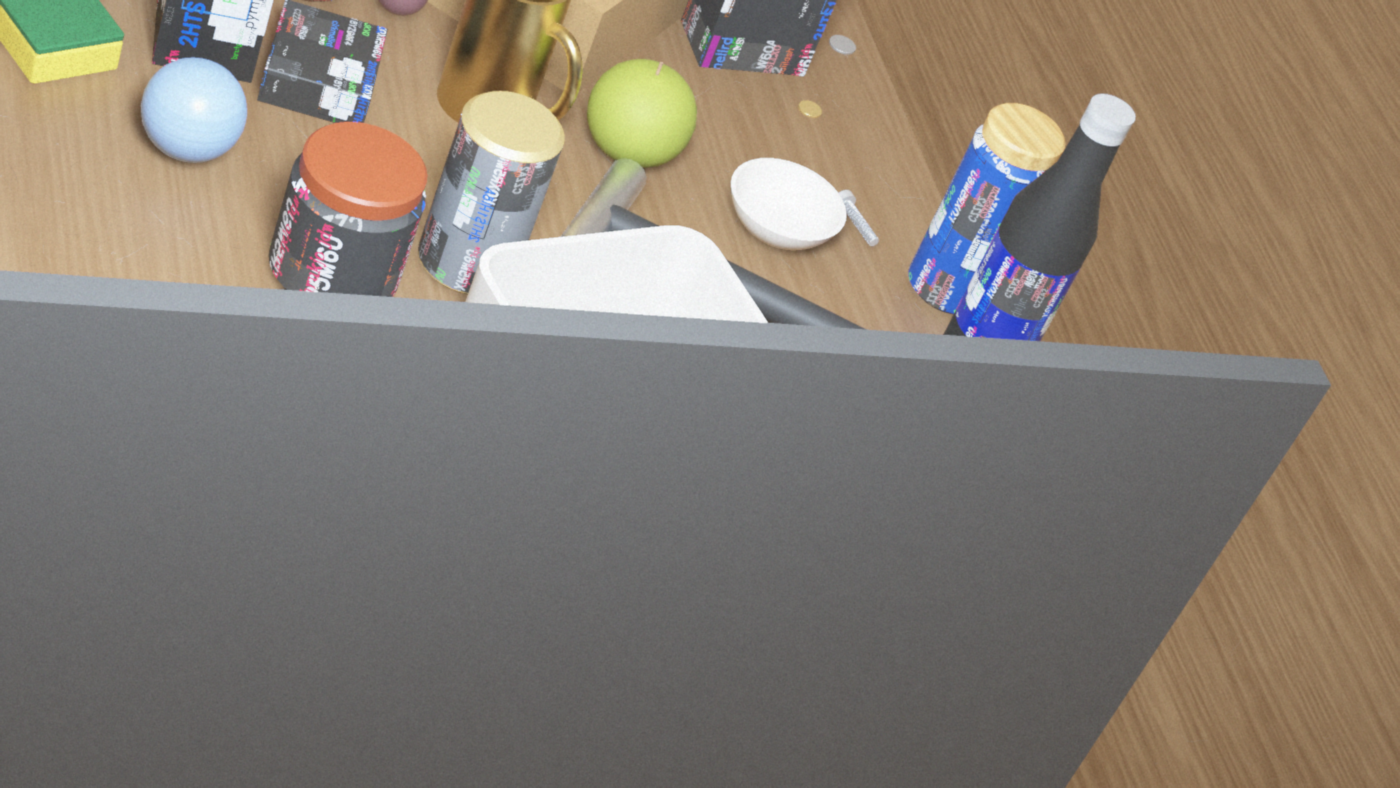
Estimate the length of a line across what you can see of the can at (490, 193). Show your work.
Real span ~ 6.5 cm
Opposite edges: (441, 177), (539, 210)
Apparent span = sqrt((539 - 441)**2 + (210 - 177)**2) = 103 px
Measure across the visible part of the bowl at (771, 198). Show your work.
Real span ~ 8.2 cm
Opposite edges: (732, 178), (837, 231)
Apparent span = sqrt((837 - 732)**2 + (231 - 178)**2) = 118 px
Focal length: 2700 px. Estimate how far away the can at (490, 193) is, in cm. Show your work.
Depth = focal length * real span / apparent span = 2700 * 6.5 / 103 = 170.4 cm
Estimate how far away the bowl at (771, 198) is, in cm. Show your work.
Depth = focal length * real span / apparent span = 2700 * 8.2 / 118 = 187.6 cm
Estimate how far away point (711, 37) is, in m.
1.973
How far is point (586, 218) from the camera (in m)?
1.783
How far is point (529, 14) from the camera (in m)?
1.789
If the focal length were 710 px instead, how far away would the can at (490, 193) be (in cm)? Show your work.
Depth = focal length * real span / apparent span = 710 * 6.5 / 103 = 44.8 cm
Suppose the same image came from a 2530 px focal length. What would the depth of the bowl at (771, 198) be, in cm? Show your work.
Depth = focal length * real span / apparent span = 2530 * 8.2 / 118 = 175.8 cm
